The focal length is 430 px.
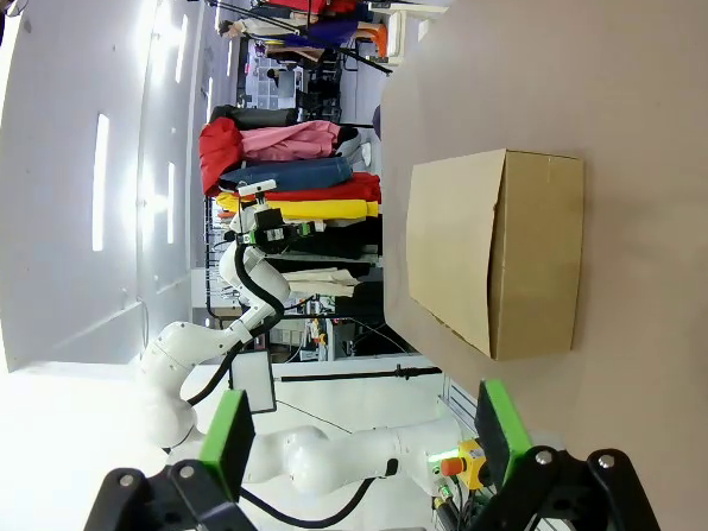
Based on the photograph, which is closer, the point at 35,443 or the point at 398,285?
the point at 398,285

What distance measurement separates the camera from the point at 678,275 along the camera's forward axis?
0.794 feet

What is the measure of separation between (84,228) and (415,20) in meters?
2.792

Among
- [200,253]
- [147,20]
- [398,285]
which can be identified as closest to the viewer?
[398,285]

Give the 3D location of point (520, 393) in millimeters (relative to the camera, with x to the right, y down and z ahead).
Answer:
(194, 149, 460)

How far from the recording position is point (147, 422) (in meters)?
0.802

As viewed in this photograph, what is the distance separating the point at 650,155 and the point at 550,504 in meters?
0.285

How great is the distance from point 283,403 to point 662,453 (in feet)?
3.462

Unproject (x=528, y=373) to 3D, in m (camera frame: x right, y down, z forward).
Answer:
(0.196, 0.121, 0.447)

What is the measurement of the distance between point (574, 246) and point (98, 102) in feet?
11.988

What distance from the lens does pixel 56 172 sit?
7.687 feet

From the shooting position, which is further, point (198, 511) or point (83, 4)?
point (83, 4)

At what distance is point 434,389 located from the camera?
128.6cm

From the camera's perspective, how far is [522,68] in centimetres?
42.2

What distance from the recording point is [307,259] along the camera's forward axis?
203.1 centimetres

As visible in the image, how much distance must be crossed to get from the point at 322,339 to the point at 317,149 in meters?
1.700

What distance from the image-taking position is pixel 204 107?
20.278 ft

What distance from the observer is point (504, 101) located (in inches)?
18.44

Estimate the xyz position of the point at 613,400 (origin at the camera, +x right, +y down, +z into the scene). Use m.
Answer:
(0.221, 0.115, 0.307)

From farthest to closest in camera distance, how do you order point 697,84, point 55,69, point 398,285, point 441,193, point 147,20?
point 147,20
point 55,69
point 398,285
point 441,193
point 697,84

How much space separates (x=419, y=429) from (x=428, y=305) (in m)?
0.492

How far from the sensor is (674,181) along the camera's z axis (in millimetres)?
241

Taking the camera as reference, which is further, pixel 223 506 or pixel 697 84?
pixel 697 84
